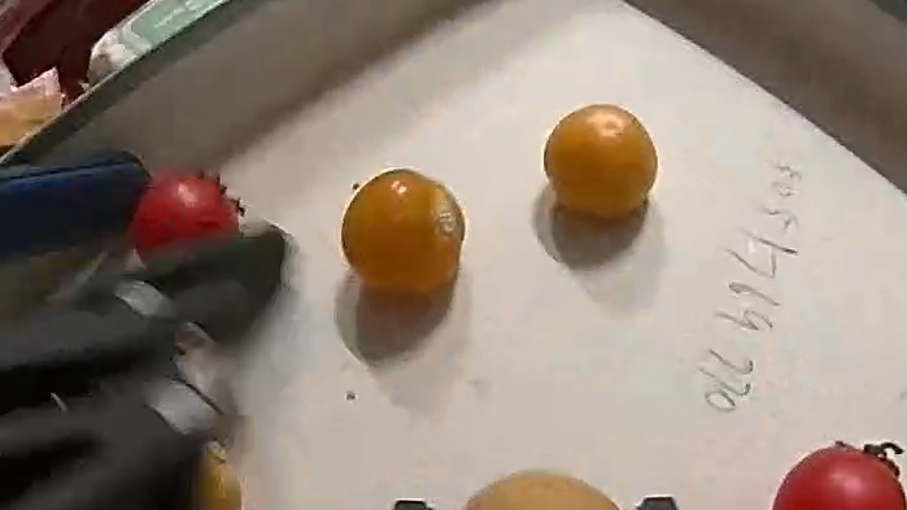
If the column index for the red tomato at (841, 508) were accidentally copied from the orange at (401, 232), would it be too small or too large, with columns numbered left to right?
a: too large
b: too small
=> b: too small
If the orange at (401, 232) and the red tomato at (841, 508) were packed in a box in reverse order from how the photo shows them, which side would the orange at (401, 232) be on, left or right?
a: left
b: right
=> b: right
If a loop walks image rows from top to bottom, which of the orange at (401, 232) or the red tomato at (841, 508) does it hit last?
a: the orange
b: the red tomato
=> b: the red tomato
